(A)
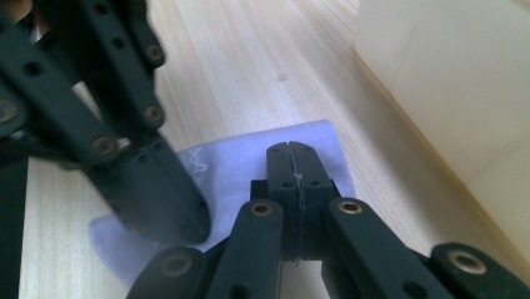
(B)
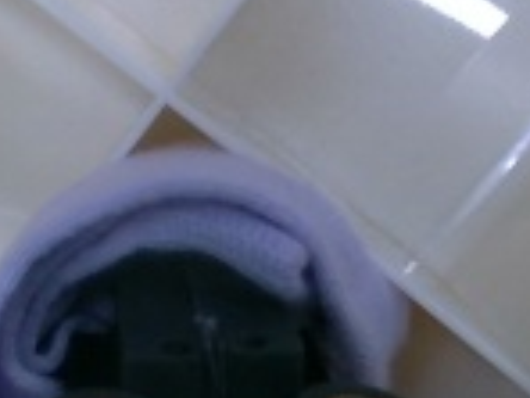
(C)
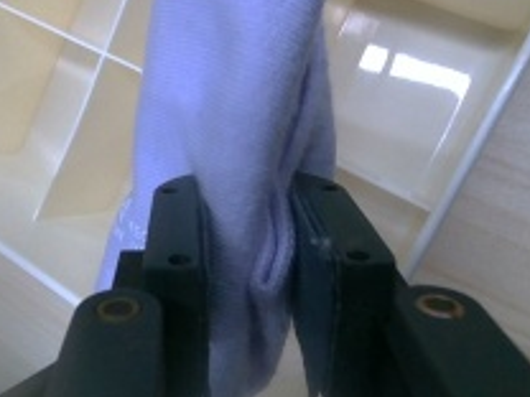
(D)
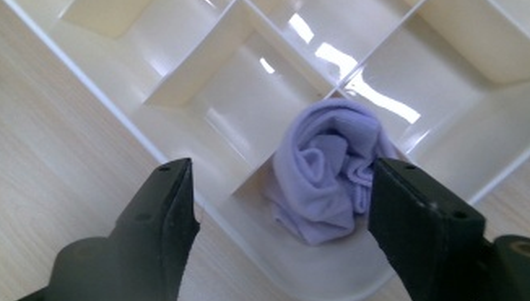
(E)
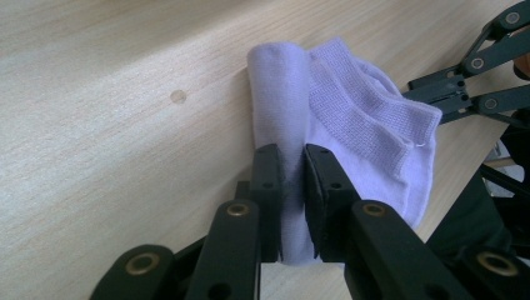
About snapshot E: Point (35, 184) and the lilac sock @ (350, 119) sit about 127 millimetres from each other.
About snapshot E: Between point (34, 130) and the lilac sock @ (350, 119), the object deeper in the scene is the lilac sock @ (350, 119).
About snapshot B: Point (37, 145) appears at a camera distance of 134 millimetres.
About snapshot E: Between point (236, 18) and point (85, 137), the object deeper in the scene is point (236, 18).
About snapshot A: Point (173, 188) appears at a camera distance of 85 millimetres.
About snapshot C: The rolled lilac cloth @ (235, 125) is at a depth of 88 millimetres.
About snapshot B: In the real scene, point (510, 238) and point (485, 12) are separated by 37 millimetres, point to point.
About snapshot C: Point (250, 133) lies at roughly 88 millimetres from the camera.
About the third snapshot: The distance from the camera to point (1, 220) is 176 millimetres.
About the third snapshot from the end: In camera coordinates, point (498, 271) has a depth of 196 millimetres.
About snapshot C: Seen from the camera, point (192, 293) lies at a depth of 73 millimetres.
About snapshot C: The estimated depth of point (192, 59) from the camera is 92 millimetres.
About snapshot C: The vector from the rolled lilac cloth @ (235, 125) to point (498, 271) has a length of 140 millimetres.
